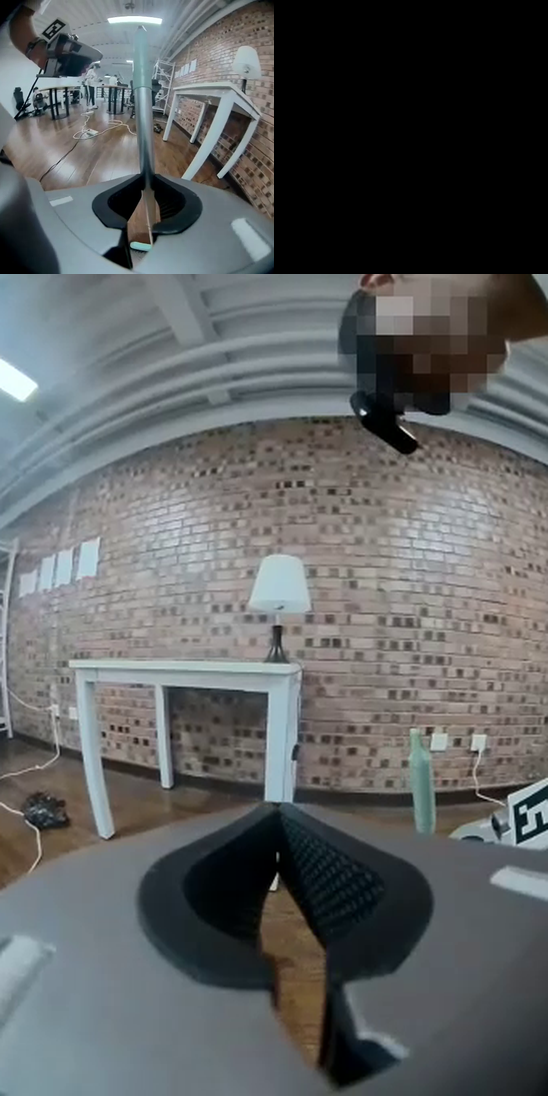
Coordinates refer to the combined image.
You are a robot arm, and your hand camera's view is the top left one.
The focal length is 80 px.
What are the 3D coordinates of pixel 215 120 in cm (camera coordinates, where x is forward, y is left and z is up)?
(30.3, -40.9, 8.5)

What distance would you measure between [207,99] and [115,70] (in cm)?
620.8

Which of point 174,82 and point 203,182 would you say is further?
point 174,82

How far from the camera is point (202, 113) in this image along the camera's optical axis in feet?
3.063

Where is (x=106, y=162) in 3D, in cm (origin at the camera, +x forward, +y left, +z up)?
(73.3, 28.7, -24.3)

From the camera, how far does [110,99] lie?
94.28 inches

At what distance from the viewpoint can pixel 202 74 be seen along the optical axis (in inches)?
36.26

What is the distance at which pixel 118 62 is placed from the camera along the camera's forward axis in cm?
421.8

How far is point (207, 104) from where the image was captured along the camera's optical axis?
866 millimetres

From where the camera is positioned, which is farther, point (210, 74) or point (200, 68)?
point (200, 68)

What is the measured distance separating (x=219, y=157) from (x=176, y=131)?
3.326 feet

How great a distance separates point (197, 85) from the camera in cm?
42.2

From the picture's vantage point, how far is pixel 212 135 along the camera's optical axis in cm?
32.5

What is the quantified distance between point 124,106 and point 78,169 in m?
3.372

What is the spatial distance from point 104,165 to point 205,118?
1.452 metres

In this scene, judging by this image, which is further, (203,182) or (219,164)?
(219,164)

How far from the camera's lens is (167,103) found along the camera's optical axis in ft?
8.814
